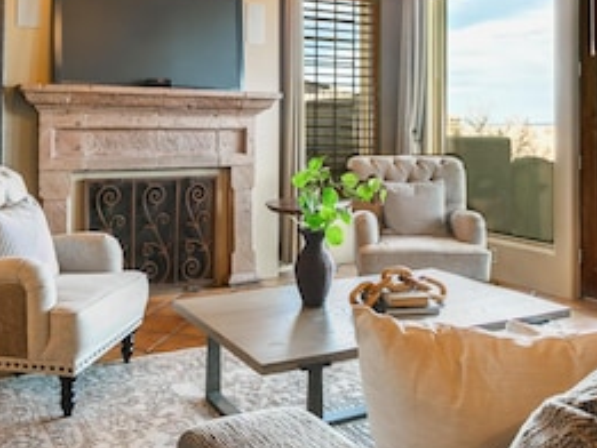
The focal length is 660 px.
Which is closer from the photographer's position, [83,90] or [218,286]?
[83,90]

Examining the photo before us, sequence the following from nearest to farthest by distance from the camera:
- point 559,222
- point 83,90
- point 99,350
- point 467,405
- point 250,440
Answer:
point 467,405
point 250,440
point 99,350
point 83,90
point 559,222

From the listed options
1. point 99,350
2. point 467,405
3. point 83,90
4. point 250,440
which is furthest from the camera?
point 83,90

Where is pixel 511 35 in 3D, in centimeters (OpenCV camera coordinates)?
(155, -140, 486)

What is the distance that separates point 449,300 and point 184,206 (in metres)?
2.35

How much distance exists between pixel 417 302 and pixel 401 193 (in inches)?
74.7

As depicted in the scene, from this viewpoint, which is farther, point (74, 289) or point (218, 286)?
point (218, 286)

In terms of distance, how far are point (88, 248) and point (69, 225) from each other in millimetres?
1171

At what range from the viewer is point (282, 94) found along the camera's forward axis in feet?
15.8

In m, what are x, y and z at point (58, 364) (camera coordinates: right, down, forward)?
(-0.87, 0.49, 2.43)

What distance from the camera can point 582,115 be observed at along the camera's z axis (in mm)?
4405

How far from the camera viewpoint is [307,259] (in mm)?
2636

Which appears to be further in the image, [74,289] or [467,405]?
[74,289]

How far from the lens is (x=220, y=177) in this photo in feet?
15.4

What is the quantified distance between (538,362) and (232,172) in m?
3.90

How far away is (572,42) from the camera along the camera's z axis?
4342 mm

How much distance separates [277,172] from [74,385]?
258 cm

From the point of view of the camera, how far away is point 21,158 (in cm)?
401

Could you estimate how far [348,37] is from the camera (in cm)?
539

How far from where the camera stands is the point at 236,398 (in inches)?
108

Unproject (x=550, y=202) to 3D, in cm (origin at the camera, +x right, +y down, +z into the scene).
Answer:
(170, -18, 471)

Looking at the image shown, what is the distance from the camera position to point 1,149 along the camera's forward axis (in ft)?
12.3

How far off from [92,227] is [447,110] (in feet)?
9.77
